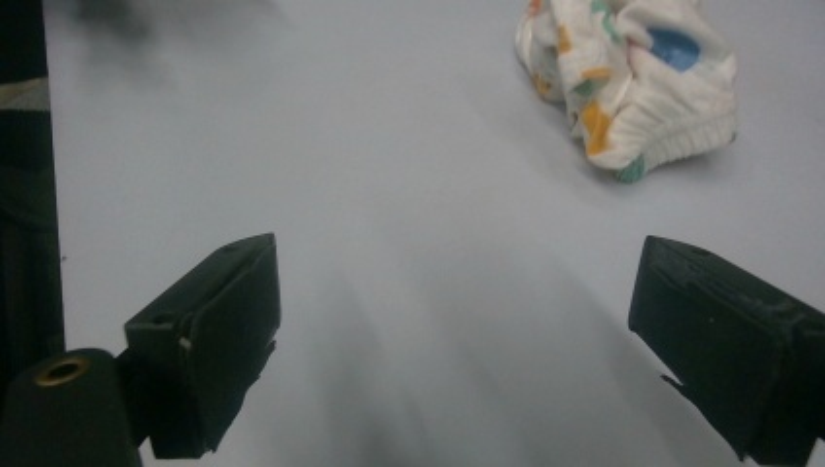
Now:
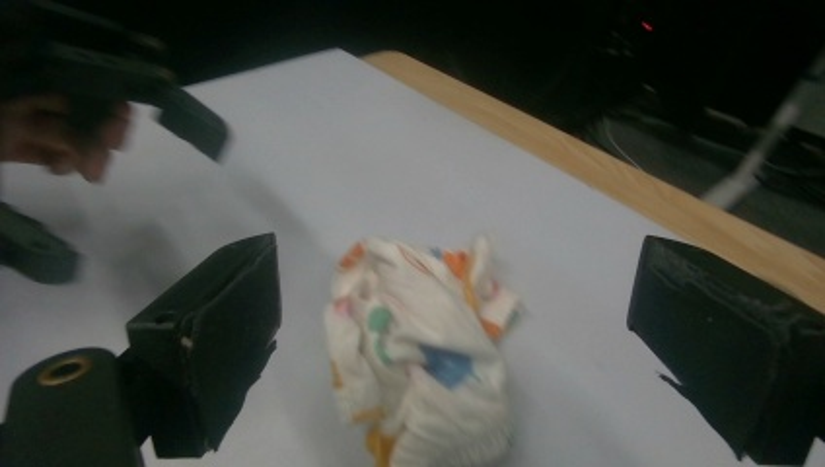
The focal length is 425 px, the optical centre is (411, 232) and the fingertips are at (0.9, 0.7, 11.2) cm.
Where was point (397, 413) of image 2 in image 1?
[619, 90]
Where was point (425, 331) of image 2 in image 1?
[659, 10]
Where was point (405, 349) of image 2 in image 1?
[634, 26]
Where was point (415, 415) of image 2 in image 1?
[639, 91]
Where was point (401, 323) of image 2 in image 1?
[632, 2]
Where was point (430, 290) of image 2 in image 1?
out of view
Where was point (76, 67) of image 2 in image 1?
out of view
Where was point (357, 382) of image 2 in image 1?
[588, 42]
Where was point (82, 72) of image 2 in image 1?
out of view
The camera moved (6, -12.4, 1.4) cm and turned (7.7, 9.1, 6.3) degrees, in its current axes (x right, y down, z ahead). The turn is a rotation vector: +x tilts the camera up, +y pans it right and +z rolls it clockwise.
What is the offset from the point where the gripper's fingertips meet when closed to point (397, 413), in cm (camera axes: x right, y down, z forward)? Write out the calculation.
Match in image 1: (619, 90)
Lens distortion: small
With the camera's turn undone = (619, 90) rotated by (-7.7, -9.1, -6.3) degrees = (523, 141)
Parallax in y = 141 - 413 = -272 px
Pixels from centre = 141 - 232 = -91 px
Depth = (focal length · move down - pixels from centre · move ahead) / parallax = (425 · (-12.4) - (-91) · 1.4) / (-272) = (-5270 - (-127.4)) / (-272) = -5142.6 / (-272) = 18.9 cm
Right of the camera = (x - centre x) · depth / focal length = (397 - 411) · 18.9 / 425 = -0.6 cm
Down from the camera = (y - centre y) · depth / focal length = (413 - 232) · 18.9 / 425 = 8.0 cm
From the fingertips = (right, down, depth) - fingertips = (-0.6, 8.0, 18.9) - (0.9, 0.7, 11.2) = (-1.5, 7.3, 7.7) cm
Between the fingers? no
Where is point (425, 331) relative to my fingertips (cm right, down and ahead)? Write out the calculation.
Match in image 1: (659, 10)
Lens distortion: small
With the camera's turn undone = (659, 10) rotated by (-7.7, -9.1, -6.3) degrees = (545, 72)
Parallax in y = 72 - 331 = -259 px
Pixels from centre = 72 - 232 = -160 px
Depth = (focal length · move down - pixels from centre · move ahead) / parallax = (425 · (-12.4) - (-160) · 1.4) / (-259) = (-5270 - (-224)) / (-259) = -5046 / (-259) = 19.5 cm
Right of the camera = (x - centre x) · depth / focal length = (425 - 411) · 19.5 / 425 = 0.6 cm
Down from the camera = (y - centre y) · depth / focal length = (331 - 232) · 19.5 / 425 = 4.5 cm
From the fingertips = (right, down, depth) - fingertips = (0.6, 4.5, 19.5) - (0.9, 0.7, 11.2) = (-0.3, 3.8, 8.3) cm
Between the fingers? no
